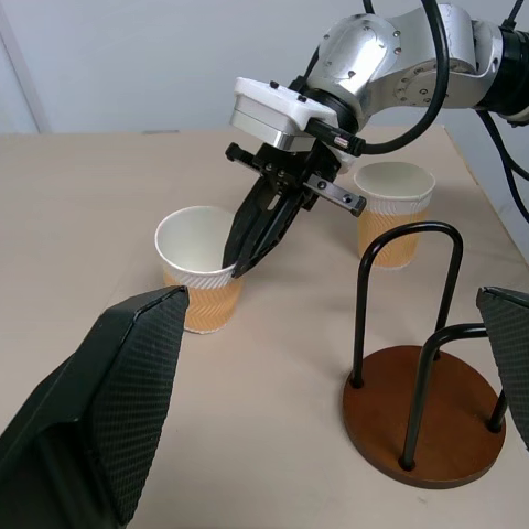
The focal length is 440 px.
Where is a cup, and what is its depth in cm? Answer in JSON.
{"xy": [197, 289], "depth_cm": 33.0}
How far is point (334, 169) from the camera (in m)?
0.327
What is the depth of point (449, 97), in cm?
32.9
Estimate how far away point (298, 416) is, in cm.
29.7
